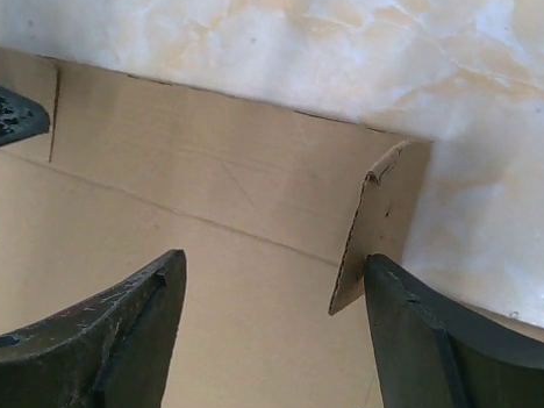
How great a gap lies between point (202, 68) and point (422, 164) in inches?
4.32

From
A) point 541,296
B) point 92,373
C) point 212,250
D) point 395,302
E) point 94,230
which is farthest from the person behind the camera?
point 94,230

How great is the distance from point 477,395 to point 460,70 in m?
0.14

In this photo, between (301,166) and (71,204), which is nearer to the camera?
(301,166)

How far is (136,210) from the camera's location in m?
0.24

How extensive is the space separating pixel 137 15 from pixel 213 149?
0.08 meters

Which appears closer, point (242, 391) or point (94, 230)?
point (242, 391)

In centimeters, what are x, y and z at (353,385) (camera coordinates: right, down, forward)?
(3.6, 8.1, 20.1)

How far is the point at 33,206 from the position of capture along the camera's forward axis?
26.5 cm

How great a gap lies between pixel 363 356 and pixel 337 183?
7.7 cm

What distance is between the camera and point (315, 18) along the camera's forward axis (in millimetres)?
192

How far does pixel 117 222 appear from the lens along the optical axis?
0.795 feet

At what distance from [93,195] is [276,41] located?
5.04 inches

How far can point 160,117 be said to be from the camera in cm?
22.6

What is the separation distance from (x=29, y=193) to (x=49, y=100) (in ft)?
0.18

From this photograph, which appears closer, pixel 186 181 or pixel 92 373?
pixel 92 373

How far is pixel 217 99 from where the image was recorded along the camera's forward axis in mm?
213

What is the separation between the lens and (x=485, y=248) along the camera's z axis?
175 mm

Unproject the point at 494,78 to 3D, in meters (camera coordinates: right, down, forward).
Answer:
(0.084, -0.047, 0.168)

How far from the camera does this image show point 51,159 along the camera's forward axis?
25.6cm

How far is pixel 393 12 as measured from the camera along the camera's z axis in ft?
0.59

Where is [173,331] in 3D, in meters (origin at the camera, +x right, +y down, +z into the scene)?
(-0.029, 0.038, 0.135)

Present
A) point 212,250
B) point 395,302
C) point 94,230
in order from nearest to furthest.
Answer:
point 395,302 < point 212,250 < point 94,230
